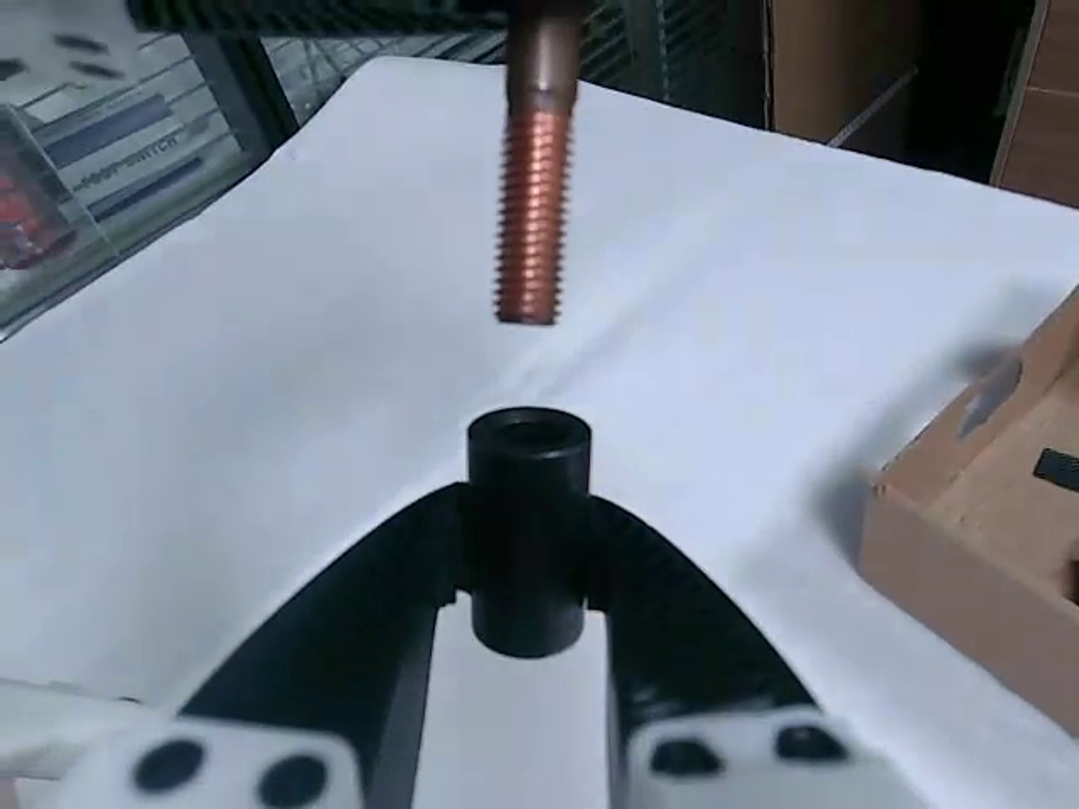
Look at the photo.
Operator: Give me the width of the short black sleeve, please. Answer in mm. Format: JSON
Robot: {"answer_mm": 23}
Operator: So how long's the short black sleeve? Answer in mm. Format: JSON
Robot: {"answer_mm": 46}
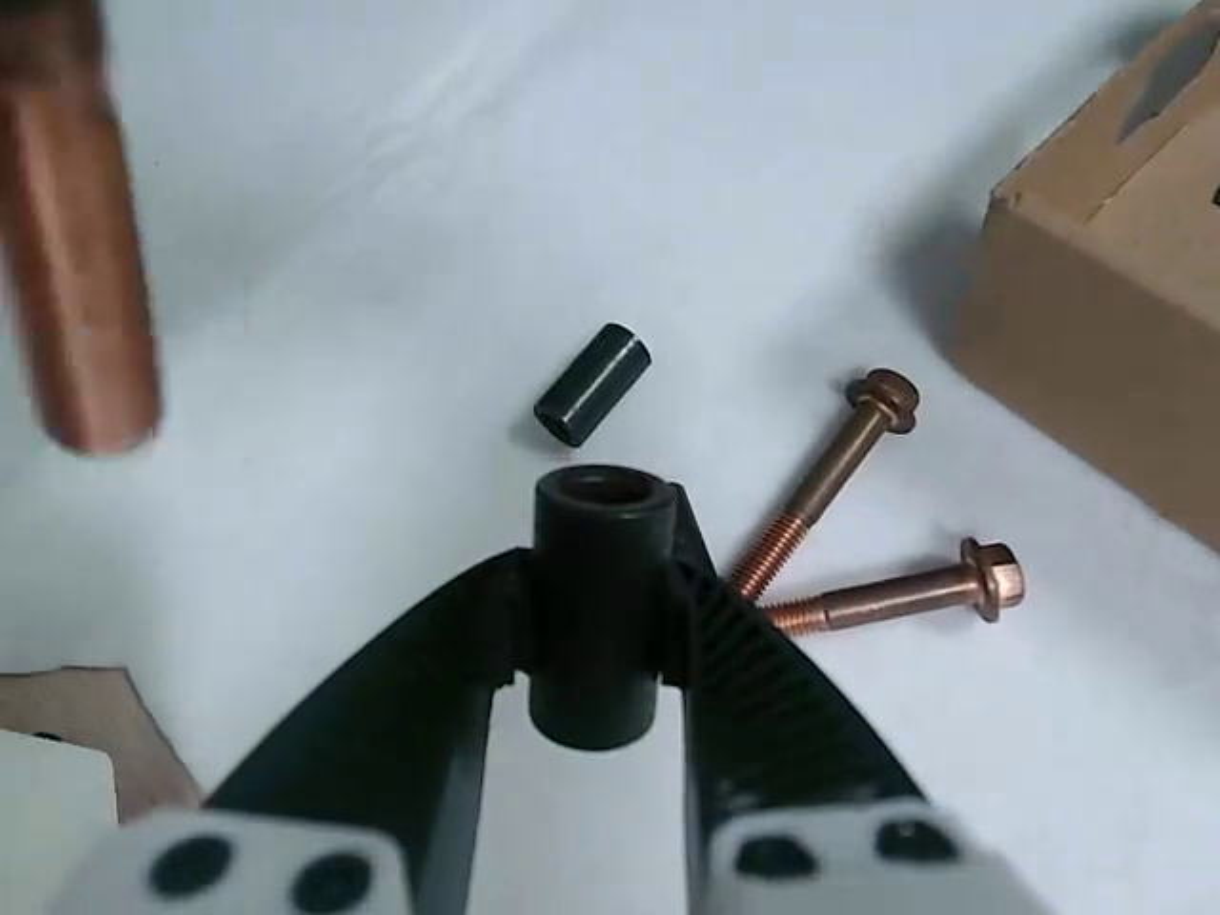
Operator: Give me the width of the loose sleeve at [593, 382], please. Answer in mm. Format: JSON
Robot: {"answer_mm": 17}
Operator: So how long's the loose sleeve at [593, 382]? Answer in mm. Format: JSON
Robot: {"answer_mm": 38}
